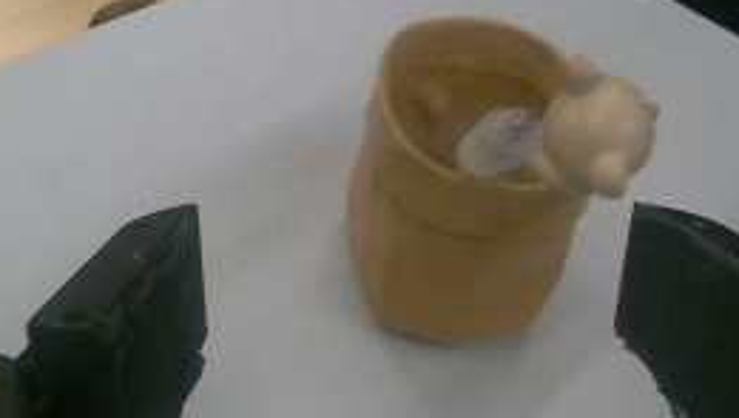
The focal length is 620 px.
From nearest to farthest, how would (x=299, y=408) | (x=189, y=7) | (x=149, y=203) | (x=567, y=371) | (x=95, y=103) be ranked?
(x=299, y=408), (x=567, y=371), (x=149, y=203), (x=95, y=103), (x=189, y=7)

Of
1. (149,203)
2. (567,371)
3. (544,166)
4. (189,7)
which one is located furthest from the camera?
(189,7)

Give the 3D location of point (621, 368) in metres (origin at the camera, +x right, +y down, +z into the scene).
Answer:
(0.090, 0.057, 0.222)

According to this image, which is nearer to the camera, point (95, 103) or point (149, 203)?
point (149, 203)

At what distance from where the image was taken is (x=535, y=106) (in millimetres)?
216

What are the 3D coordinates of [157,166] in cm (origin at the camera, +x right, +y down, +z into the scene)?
(-8.9, -1.8, 25.6)

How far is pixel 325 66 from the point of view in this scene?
12.12 inches

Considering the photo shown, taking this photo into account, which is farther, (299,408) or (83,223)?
(83,223)

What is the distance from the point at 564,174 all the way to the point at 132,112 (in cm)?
19.7

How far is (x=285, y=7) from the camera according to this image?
1.098 ft

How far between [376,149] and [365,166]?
23mm

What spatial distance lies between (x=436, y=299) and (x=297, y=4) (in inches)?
8.21

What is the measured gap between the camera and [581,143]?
0.499 feet

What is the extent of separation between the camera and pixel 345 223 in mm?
249

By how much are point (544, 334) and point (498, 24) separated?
0.111m

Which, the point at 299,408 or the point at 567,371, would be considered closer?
the point at 299,408

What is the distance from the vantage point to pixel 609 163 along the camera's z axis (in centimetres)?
14.8

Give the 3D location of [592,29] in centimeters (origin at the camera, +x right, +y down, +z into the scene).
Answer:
(12.6, -10.1, 35.7)

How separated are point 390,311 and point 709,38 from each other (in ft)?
0.932

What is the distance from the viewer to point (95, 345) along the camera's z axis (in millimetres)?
68

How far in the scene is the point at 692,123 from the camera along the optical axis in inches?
12.45

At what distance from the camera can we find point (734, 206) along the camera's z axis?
282 mm

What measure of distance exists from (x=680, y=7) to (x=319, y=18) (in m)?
0.223
